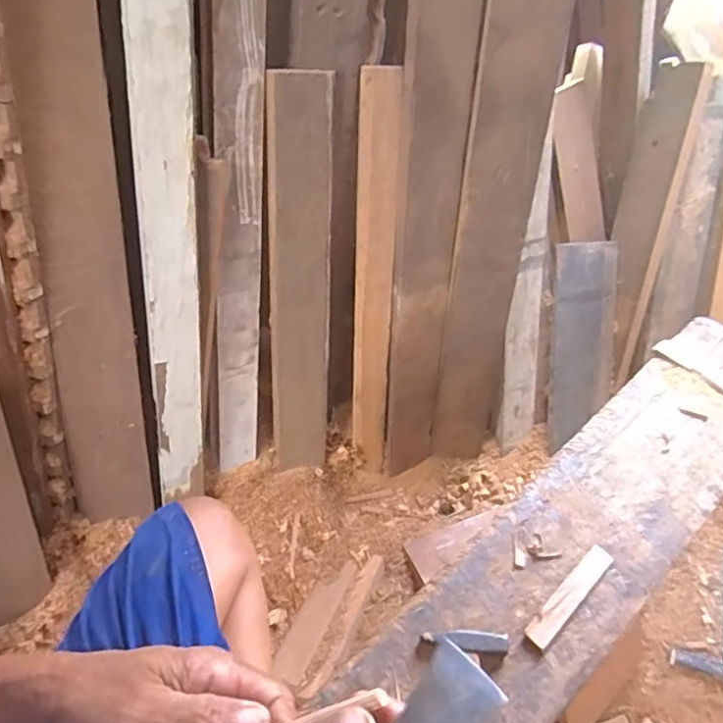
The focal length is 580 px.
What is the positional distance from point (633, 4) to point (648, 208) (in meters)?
0.396

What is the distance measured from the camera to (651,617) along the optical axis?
123.3 cm

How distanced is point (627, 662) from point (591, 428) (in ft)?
2.016

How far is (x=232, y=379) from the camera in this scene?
3.319 ft

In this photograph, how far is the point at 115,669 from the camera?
0.957 feet

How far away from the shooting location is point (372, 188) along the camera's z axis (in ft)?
3.215

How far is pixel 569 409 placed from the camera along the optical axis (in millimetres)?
1338

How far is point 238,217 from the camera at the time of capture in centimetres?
89.0

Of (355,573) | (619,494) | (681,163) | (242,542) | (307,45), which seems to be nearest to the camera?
(242,542)

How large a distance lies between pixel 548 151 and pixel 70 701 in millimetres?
1093

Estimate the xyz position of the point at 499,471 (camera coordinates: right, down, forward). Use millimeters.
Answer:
(319, 254, 1336)

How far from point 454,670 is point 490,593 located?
1.448 ft

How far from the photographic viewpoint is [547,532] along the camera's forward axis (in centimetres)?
72.1

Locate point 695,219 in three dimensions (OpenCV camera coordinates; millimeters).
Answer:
(696, -297, 1221)

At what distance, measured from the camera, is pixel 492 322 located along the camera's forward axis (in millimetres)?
1116

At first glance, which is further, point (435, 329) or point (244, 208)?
point (435, 329)

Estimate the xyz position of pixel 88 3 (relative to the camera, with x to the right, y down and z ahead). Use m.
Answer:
(-0.291, -0.382, 0.616)

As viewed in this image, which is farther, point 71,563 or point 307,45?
point 71,563

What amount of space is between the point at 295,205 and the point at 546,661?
0.709 meters

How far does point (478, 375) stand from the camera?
1.173 metres

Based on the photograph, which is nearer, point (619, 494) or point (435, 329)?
point (619, 494)

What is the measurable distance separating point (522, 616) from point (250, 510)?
24.48 inches

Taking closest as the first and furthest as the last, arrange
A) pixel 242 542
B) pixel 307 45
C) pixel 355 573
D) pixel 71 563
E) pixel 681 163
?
pixel 242 542, pixel 307 45, pixel 71 563, pixel 355 573, pixel 681 163
